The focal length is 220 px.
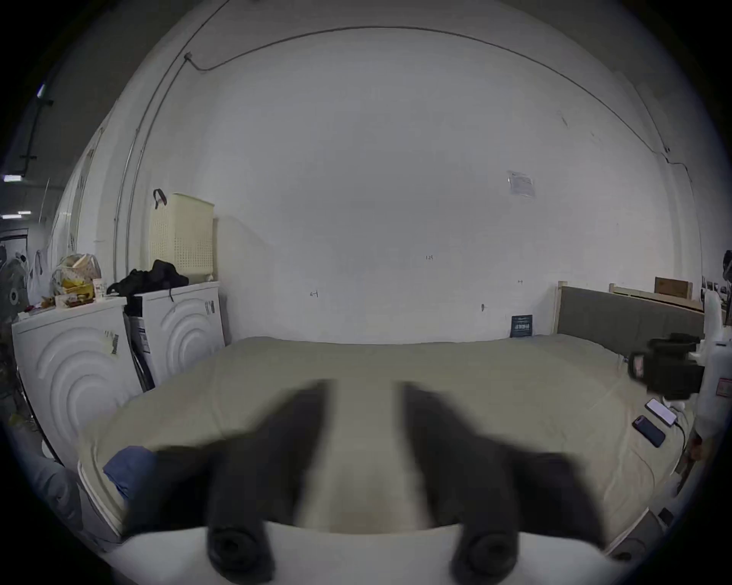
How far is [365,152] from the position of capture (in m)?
1.115

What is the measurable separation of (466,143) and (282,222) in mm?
1254

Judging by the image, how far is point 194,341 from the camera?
88.6 cm

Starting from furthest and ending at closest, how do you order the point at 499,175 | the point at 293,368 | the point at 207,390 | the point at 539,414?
the point at 499,175 > the point at 293,368 > the point at 207,390 > the point at 539,414

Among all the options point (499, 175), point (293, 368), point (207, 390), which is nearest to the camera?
point (207, 390)

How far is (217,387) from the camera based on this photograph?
1.974 feet

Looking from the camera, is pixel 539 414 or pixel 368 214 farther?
pixel 368 214

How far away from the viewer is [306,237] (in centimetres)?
119.7

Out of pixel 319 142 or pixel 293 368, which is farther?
pixel 319 142

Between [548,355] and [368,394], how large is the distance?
89.0 cm

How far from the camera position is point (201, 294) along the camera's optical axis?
968mm

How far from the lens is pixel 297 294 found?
4.057 feet

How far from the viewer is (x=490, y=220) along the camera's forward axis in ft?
3.628

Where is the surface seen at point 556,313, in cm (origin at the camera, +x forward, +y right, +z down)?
(110.0, 128.8, 13.8)

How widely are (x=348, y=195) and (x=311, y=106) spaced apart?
2.572 feet

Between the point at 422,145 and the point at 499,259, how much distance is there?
831 millimetres

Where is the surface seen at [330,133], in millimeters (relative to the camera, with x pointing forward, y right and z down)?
(1114, -228, -1007)

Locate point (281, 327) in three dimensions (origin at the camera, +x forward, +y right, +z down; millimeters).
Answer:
(1268, -530, 212)

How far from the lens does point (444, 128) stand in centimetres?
105.3

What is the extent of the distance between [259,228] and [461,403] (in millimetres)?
1373

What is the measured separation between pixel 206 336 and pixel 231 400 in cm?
66.0

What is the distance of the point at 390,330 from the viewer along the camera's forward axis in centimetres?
121.6
